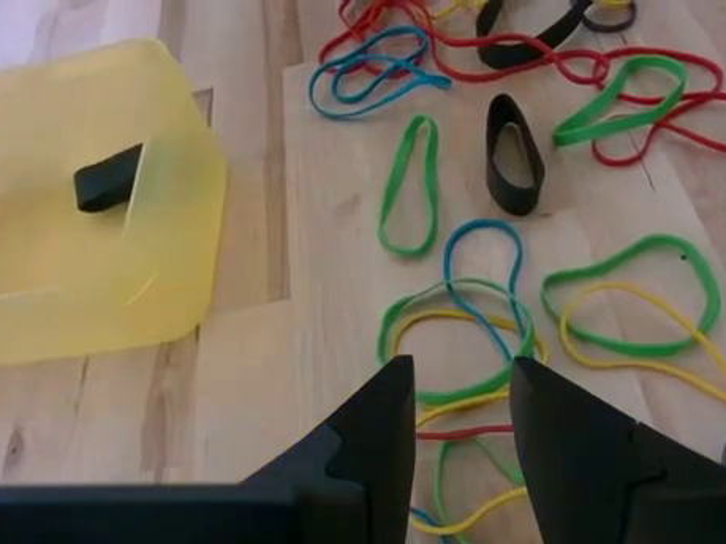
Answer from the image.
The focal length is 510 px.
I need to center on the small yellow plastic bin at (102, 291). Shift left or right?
That's left.
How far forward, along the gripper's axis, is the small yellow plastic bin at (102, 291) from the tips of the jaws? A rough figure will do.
Estimated 7 centimeters.
